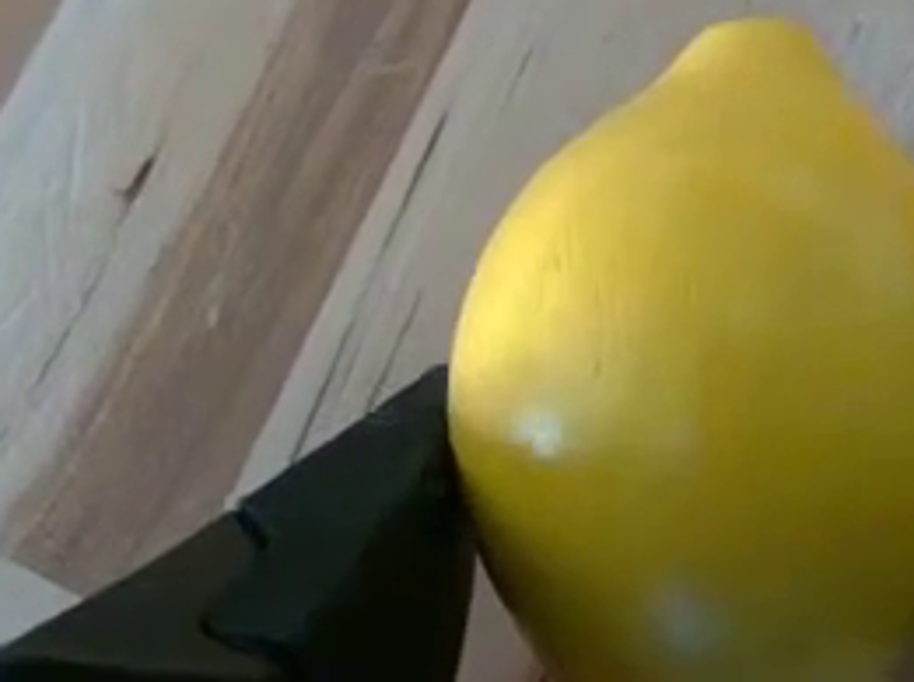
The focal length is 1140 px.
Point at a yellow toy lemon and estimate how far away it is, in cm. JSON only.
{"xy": [733, 358], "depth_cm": 7.6}
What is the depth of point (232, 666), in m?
0.055
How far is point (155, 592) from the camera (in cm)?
6.3
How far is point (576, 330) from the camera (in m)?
0.079
